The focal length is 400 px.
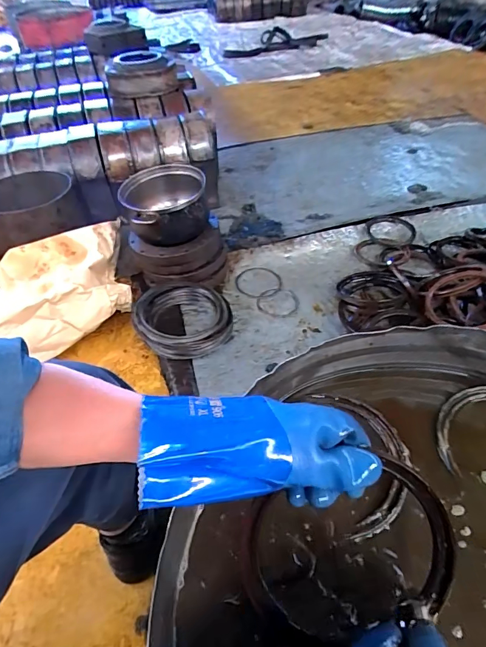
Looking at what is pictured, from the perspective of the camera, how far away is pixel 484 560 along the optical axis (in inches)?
15.96

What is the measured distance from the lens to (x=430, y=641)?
0.277 meters

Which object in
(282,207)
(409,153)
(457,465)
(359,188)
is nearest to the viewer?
(457,465)

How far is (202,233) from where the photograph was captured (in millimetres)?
1001

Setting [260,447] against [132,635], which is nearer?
[260,447]

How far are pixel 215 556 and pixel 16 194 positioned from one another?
112.2cm

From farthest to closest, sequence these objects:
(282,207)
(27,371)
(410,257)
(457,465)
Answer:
(282,207) > (410,257) > (457,465) > (27,371)

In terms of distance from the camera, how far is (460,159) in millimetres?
1832

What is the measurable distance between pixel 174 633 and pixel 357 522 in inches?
8.21

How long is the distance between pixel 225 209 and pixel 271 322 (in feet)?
1.918

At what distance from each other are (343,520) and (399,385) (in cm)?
23.1

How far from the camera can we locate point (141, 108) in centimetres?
152.6

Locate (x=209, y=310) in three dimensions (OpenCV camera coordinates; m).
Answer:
(-0.086, -0.033, 1.030)

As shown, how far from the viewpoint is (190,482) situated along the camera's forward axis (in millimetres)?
303

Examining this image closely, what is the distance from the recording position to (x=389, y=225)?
131.8 cm

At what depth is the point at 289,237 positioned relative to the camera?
50.30 inches

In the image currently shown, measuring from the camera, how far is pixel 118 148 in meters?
1.247

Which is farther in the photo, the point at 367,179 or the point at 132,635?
the point at 367,179

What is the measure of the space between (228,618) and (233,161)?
1667mm

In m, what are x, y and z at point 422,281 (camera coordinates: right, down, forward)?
(0.489, -0.113, 1.094)

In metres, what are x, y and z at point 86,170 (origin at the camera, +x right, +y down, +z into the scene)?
(-0.483, -0.474, 1.241)

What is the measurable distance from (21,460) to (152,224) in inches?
26.87
